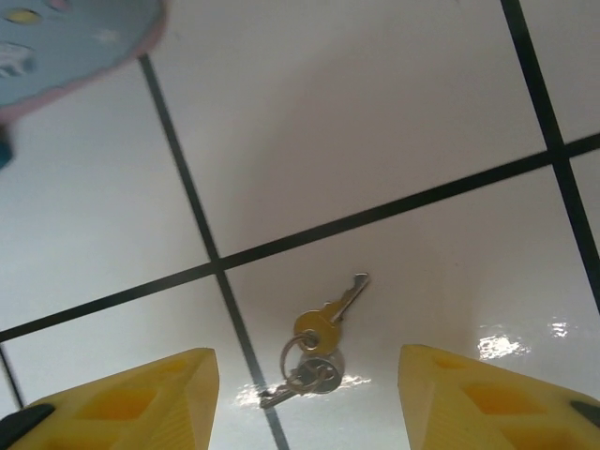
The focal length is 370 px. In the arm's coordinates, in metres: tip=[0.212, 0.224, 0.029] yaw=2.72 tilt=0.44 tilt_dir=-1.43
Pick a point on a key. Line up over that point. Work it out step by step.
Key: at (322, 323)
Where the gripper would land: (323, 336)
Gap right in the picture ≈ -0.001 m
Gap up in the picture ≈ 0.004 m
Picture right, in the arm's axes = (cos(yaw), sin(yaw)) = (cos(2.72), sin(2.72)) = (-0.912, 0.409)
Picture up, in the arm's axes = (-sin(yaw), cos(yaw)) = (-0.409, -0.912)
Move = gap right · picture right + gap up · picture up = -0.001 · (-0.912, 0.409) + 0.004 · (-0.409, -0.912) = (-0.001, -0.004) m
Target = tip + move = (0.212, 0.224) + (-0.001, -0.004) = (0.211, 0.220) m
Distance to move = √((-0.001)² + (-0.004)²) = 0.004 m
Lined up to begin with (within 0.02 m)? 0.004 < 0.02, so yes
